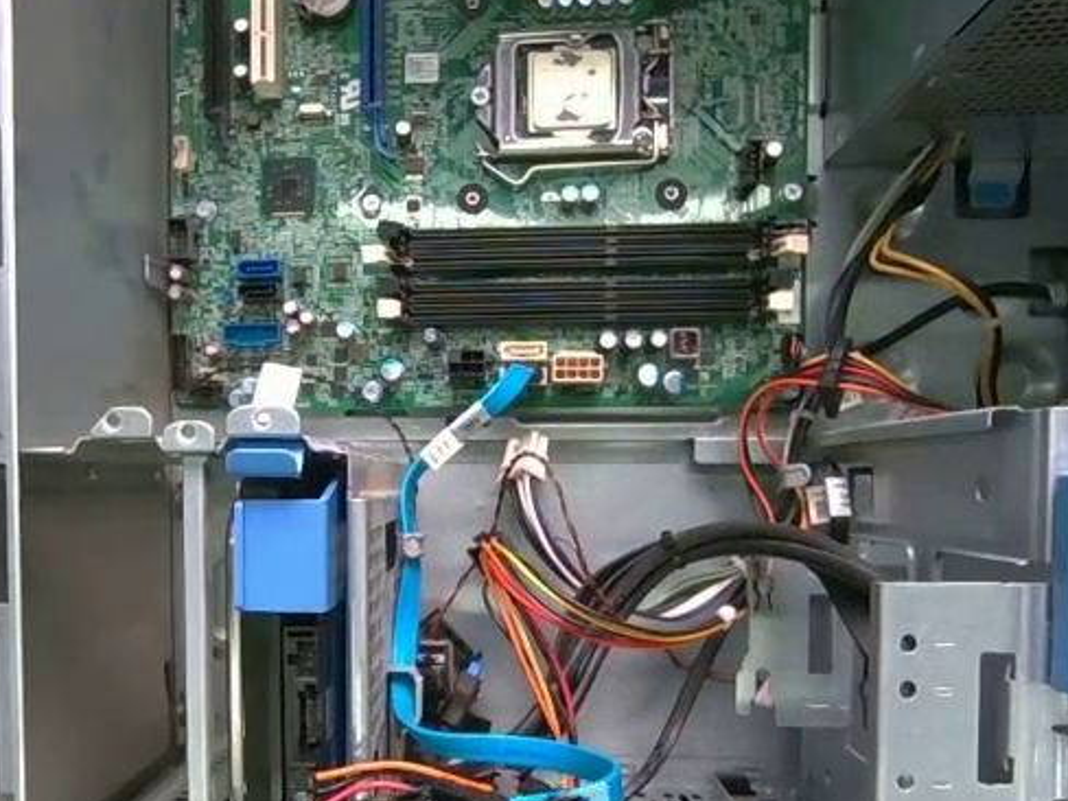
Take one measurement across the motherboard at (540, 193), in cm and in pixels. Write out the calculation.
Real size ≈ 24.6 cm
Opposite edges: (173, 193), (806, 193)
Apparent size = 806 − 173 = 633 px
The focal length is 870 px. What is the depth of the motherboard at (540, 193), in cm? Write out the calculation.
Depth = focal length × real size / apparent size = 870 × 24.6 / 633 = 33.8 cm
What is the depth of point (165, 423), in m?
0.347
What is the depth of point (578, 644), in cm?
29.5
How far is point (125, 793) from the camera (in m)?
0.303
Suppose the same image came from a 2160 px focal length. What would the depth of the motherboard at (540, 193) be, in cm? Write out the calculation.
Depth = focal length × real size / apparent size = 2160 × 24.6 / 633 = 83.9 cm
